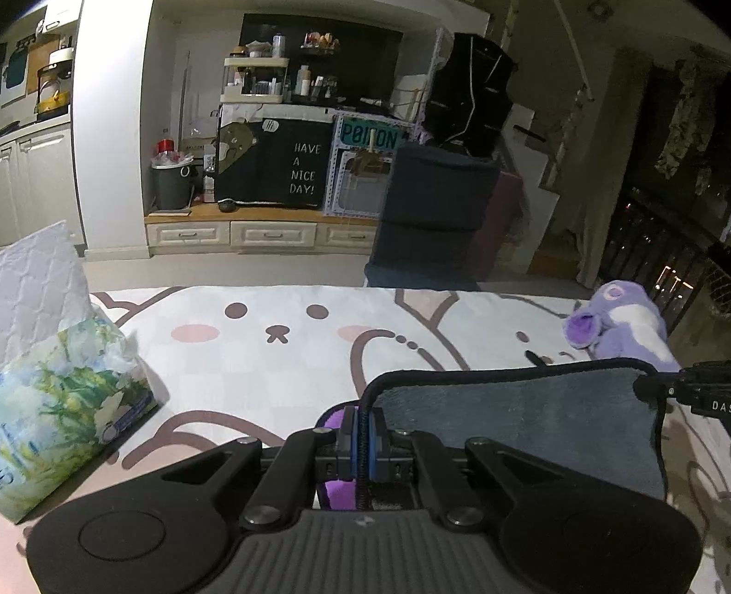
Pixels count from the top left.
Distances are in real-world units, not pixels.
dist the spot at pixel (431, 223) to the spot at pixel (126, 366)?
3.3 feet.

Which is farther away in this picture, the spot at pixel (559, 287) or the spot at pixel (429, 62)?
The spot at pixel (559, 287).

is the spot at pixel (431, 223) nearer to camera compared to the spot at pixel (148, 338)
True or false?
False.

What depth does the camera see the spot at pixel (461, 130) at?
5.5 feet.

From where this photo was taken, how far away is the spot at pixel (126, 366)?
0.6 feet.

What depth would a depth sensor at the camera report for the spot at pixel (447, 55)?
4.7 feet.

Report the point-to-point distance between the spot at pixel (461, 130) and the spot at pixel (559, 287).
5.0 feet.

